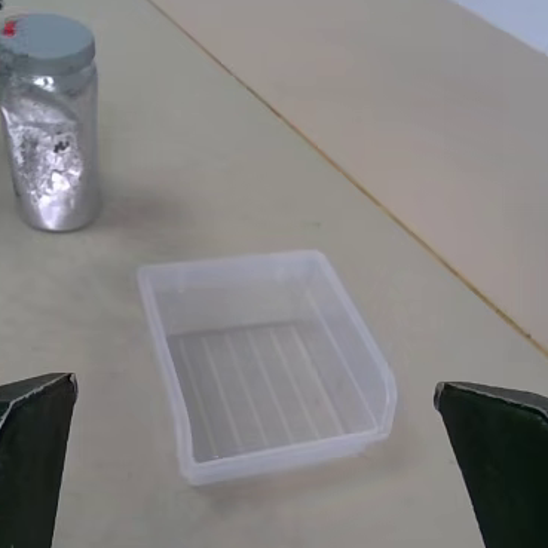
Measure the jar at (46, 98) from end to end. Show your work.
Real size ≈ 11.6 cm
Edges: (42, 13), (54, 231)
Size in the image = sqrt((54 - 42)^2 + (231 - 13)^2) = 218 px
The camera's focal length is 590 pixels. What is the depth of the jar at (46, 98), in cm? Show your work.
Distance from the camera = focal length * real size / size in the image = 590 * 11.6 / 218 = 31.4 cm
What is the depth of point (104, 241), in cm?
35.9
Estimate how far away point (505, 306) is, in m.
0.363
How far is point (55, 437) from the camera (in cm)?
9.3
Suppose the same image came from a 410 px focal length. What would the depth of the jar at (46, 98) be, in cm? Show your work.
Distance from the camera = focal length * real size / size in the image = 410 * 11.6 / 218 = 21.8 cm
